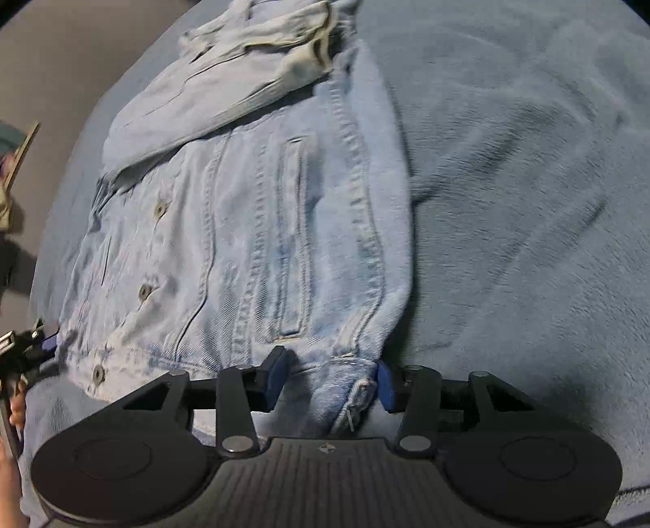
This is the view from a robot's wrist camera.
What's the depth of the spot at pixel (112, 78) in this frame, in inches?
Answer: around 61 inches
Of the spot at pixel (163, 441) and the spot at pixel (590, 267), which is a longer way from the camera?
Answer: the spot at pixel (590, 267)
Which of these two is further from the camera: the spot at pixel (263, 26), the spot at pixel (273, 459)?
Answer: the spot at pixel (263, 26)
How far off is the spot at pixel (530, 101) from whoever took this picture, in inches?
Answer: around 7 inches
